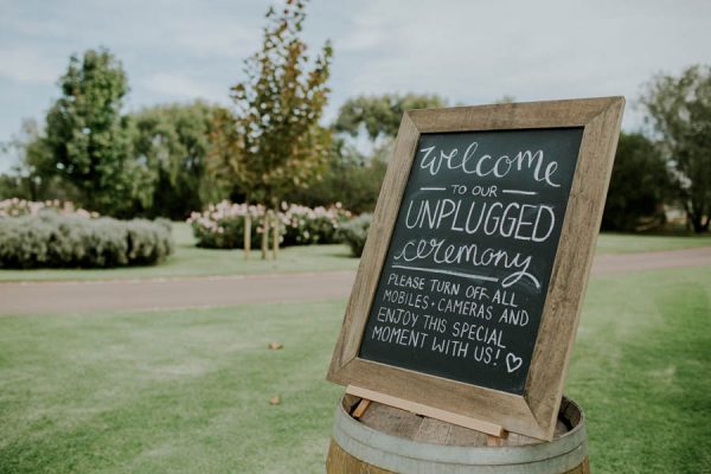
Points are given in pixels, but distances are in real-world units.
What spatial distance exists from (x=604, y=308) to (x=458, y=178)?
703cm

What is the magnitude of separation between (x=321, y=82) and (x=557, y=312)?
1236 centimetres

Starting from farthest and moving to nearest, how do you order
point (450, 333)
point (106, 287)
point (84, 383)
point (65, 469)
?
point (106, 287), point (84, 383), point (65, 469), point (450, 333)

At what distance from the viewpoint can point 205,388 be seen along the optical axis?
4.98 meters

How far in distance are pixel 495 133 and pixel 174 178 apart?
41.5 metres

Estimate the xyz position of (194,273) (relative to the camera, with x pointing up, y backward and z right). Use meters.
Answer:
(-0.74, -12.06, -3.27)

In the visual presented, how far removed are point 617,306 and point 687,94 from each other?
29401 millimetres

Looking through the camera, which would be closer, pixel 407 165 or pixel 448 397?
pixel 448 397

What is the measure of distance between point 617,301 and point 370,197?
22506 millimetres

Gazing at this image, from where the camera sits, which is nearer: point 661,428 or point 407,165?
point 407,165

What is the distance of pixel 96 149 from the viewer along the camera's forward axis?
114ft

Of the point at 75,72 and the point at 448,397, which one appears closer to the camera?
the point at 448,397

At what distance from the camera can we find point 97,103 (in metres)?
34.4

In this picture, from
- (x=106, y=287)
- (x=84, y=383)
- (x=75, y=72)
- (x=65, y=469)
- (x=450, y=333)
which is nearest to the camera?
(x=450, y=333)

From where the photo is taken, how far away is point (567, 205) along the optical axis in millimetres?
2193

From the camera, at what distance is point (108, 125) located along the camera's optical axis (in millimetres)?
35281

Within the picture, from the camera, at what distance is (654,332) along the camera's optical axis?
279 inches

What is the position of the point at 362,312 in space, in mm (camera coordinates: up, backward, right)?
(-319, -2510, 28)

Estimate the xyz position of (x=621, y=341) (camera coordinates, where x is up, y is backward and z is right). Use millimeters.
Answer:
(-1176, -6637, 2984)

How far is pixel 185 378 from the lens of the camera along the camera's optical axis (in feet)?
17.1

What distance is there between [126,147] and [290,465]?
3596cm

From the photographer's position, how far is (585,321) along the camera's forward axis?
7.78 metres

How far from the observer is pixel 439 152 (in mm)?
2621
